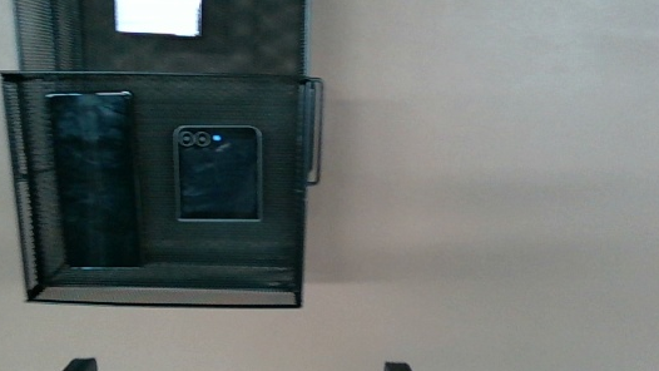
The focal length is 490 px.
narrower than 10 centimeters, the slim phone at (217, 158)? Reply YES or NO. YES.
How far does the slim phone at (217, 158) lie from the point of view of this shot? Around 40.8 centimeters.
